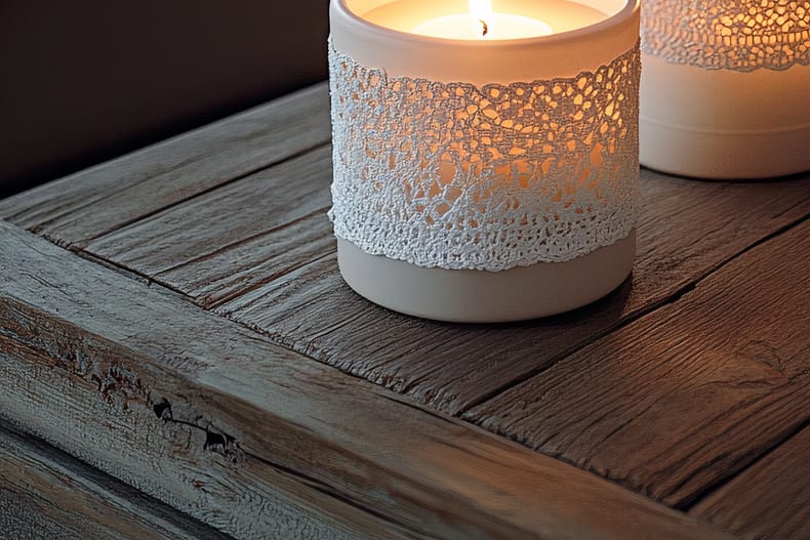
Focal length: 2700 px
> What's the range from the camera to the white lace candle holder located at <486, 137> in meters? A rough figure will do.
0.75 m.
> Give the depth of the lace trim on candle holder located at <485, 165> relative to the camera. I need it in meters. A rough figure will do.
0.75 m.
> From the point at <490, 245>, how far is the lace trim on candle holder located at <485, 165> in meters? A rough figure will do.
0.02 m.
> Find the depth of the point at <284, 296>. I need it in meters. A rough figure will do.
0.78 m.
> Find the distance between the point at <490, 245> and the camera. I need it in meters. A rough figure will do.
0.75 m.
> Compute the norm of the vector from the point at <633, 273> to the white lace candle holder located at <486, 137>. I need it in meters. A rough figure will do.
0.07 m.
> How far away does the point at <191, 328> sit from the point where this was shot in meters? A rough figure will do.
0.76 m.
